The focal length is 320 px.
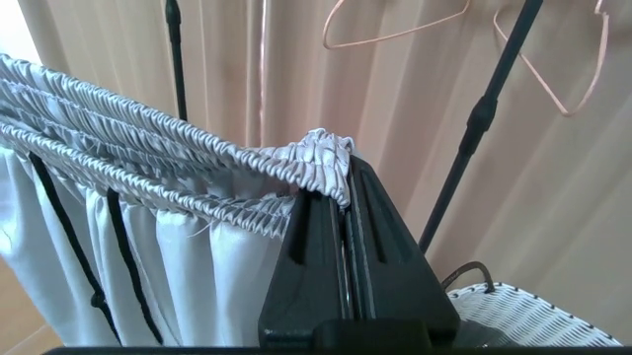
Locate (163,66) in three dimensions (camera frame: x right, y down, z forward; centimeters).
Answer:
(-44.8, -33.4, 94.6)

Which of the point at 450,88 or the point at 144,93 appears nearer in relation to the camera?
the point at 450,88

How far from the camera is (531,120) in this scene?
61.6 cm

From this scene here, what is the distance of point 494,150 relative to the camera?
678 mm

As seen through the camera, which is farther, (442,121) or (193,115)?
(193,115)

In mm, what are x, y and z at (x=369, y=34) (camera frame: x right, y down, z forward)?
(116, -300, 660)

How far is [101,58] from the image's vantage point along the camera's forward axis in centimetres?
107.5

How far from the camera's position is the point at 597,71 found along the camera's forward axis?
520 millimetres

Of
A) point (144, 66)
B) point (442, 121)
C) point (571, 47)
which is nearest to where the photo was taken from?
point (571, 47)

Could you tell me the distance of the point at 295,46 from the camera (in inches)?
29.42

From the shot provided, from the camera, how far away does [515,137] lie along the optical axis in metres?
0.64

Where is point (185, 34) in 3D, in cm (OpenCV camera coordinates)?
(-35.6, -40.1, 87.8)

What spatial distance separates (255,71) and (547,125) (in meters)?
0.67

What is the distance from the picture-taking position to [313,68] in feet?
2.51

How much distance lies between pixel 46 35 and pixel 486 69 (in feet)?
4.67

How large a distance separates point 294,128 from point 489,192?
50.9cm

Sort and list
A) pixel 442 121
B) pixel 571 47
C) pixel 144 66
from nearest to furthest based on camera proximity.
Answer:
1. pixel 571 47
2. pixel 442 121
3. pixel 144 66

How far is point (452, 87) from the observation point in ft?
2.15

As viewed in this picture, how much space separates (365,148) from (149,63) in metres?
0.71

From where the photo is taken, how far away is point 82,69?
3.753 ft

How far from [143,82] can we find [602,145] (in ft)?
3.96

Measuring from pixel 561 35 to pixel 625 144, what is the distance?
23.5 cm
